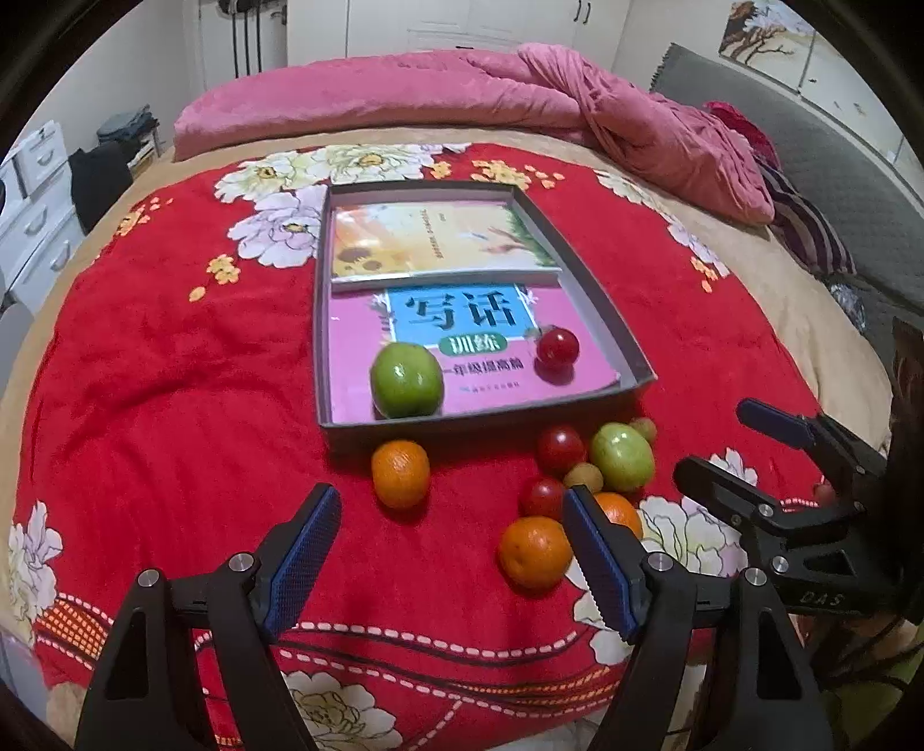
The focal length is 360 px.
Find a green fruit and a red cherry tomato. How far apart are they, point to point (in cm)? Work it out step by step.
Green fruit: pixel (405, 376), depth ≈ 19.4 cm
Red cherry tomato: pixel (559, 449), depth ≈ 21.2 cm
Difference across the image ≈ 10.1 cm
Depth difference = 21.2 - 19.4 = 1.8 cm
Distance = √(difference across the image² + depth difference²) = √(10.1² + 1.8²) = 10.3 cm
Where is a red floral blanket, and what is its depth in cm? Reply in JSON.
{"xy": [171, 439], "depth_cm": 18.7}
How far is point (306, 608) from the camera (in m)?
0.15
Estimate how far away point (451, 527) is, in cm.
19.5
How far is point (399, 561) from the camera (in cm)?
17.8
